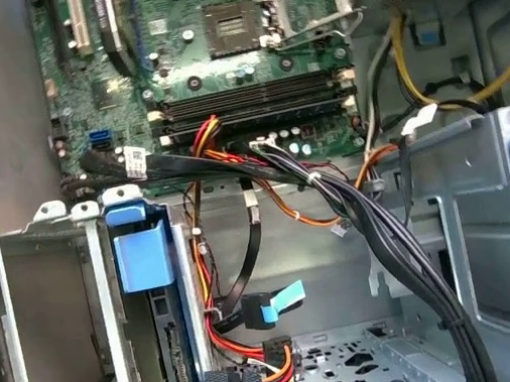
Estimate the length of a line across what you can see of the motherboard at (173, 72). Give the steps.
Actual span ≈ 24.4 cm
Edge pixels: (45, 81), (350, 62)
Span in pixels = √((350 - 45)² + (81 - 62)²) = 306 px
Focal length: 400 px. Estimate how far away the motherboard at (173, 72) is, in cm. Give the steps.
Depth = focal length × actual span / span in pixels = 400 × 24.4 / 306 = 31.9 cm
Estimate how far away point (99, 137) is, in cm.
31.8
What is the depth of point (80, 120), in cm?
32.2
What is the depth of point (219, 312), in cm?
24.7
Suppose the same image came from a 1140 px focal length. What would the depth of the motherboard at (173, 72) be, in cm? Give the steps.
Depth = focal length × actual span / span in pixels = 1140 × 24.4 / 306 = 90.9 cm
